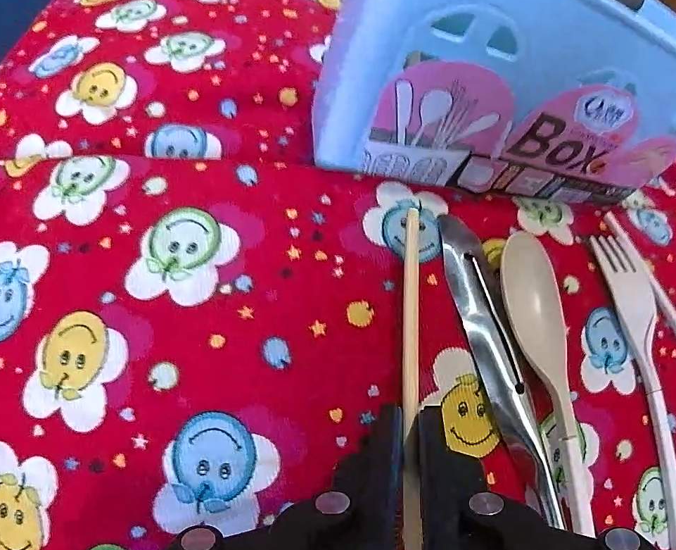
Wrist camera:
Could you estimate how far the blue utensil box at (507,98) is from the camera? 13.8 cm.
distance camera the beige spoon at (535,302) 14.9 cm.
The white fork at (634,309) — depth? 15.7 cm.
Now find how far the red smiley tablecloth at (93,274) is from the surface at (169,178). 4.7 cm.
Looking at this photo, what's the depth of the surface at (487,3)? 10.7 cm.
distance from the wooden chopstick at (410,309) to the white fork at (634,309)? 10.5 cm.
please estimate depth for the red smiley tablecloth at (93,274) 13.4 cm.
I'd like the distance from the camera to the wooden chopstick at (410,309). 14.2 cm.
